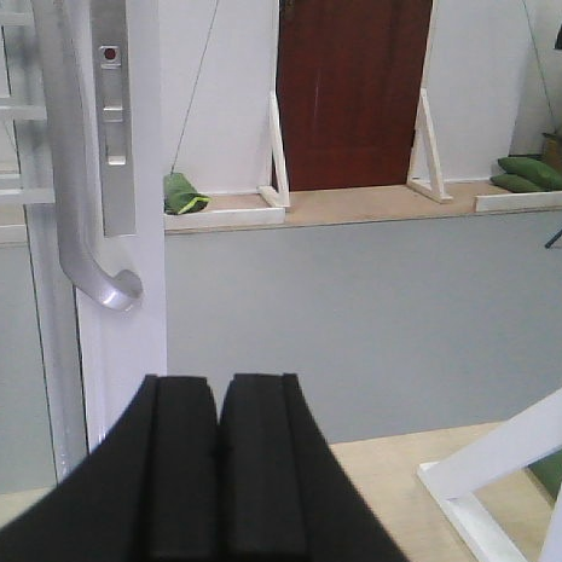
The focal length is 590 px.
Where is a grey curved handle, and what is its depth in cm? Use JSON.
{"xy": [120, 290], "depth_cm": 49.7}
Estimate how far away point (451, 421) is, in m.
1.641
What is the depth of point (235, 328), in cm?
203.3
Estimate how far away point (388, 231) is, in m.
2.927
